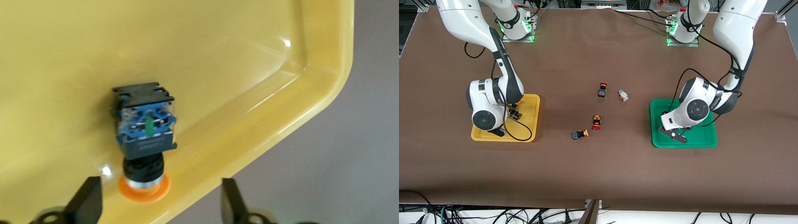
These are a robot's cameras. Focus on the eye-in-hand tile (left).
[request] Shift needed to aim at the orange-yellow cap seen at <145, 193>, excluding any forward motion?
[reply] 0.016 metres to the left, 0.020 metres down
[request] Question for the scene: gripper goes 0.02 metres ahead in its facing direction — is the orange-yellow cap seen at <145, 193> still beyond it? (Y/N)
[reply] Y
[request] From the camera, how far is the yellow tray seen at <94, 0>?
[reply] 0.161 metres
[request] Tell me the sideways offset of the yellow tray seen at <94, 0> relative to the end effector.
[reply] 0.040 metres to the left
